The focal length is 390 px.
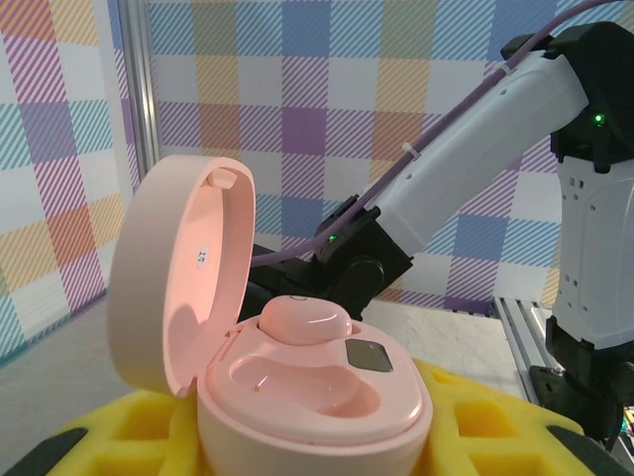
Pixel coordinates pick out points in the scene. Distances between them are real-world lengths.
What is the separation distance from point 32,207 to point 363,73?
585mm

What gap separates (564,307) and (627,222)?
4.64 inches

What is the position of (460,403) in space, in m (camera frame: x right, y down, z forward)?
(0.026, 0.028, 0.066)

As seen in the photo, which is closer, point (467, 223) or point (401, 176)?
point (401, 176)

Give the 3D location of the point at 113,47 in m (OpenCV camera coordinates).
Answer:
(-0.370, -0.359, 0.719)

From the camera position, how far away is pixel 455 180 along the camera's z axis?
29.9cm

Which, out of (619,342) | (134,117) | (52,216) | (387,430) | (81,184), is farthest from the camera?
(134,117)

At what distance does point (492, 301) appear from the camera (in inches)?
30.30

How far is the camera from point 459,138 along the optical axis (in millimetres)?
290

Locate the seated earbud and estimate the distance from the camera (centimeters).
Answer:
(304, 319), 8.0 centimeters

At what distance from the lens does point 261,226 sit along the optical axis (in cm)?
84.3

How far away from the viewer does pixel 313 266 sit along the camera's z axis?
35.2 cm

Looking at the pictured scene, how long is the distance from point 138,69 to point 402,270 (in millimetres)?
698

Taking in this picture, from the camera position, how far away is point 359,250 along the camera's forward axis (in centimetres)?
30.0

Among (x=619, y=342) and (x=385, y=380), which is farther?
(x=619, y=342)

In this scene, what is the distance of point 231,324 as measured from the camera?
0.314 ft

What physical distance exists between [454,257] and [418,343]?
0.221 meters

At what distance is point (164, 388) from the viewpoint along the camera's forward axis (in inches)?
2.41
